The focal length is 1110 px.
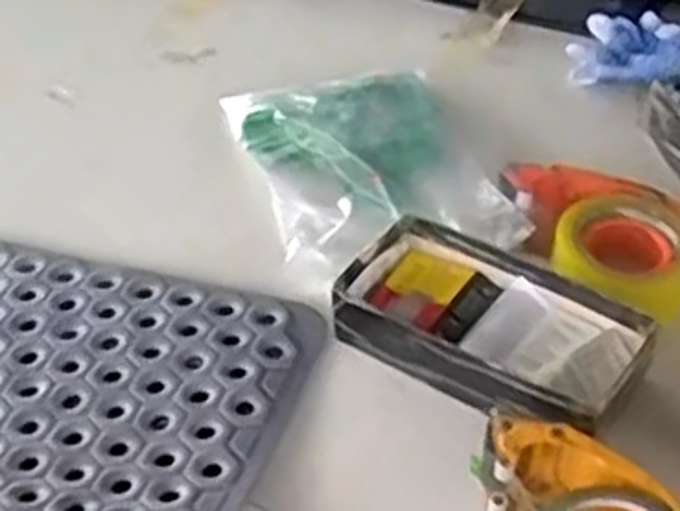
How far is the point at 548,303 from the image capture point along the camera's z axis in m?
0.84

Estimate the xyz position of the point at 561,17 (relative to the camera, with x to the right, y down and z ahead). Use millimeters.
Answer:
(242, -260, 1213)

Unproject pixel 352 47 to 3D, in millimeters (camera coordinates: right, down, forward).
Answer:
(14, -223, 1193)

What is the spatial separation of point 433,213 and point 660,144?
24.3cm

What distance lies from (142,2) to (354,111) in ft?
1.18

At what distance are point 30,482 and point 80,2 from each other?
26.53 inches

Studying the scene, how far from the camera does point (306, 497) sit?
72.7 centimetres

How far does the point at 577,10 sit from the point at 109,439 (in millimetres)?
732

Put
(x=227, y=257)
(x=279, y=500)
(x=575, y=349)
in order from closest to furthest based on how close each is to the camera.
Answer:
(x=279, y=500)
(x=575, y=349)
(x=227, y=257)

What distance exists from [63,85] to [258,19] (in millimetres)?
225

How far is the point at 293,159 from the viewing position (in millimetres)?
1005

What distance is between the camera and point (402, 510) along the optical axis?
0.72 m

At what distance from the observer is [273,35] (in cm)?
120.4

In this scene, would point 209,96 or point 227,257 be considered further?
point 209,96

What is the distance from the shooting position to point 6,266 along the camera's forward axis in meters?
0.91

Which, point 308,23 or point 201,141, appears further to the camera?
point 308,23

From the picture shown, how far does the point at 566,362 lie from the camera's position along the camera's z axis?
0.77 metres

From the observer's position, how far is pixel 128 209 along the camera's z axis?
3.559ft

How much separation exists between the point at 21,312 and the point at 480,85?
0.53m

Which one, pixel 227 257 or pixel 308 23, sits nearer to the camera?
pixel 227 257

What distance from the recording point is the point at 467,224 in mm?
898

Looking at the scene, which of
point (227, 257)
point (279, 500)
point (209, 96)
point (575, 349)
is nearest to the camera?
point (279, 500)

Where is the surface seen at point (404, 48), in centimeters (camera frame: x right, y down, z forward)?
(6.9, -22.1, 119.2)
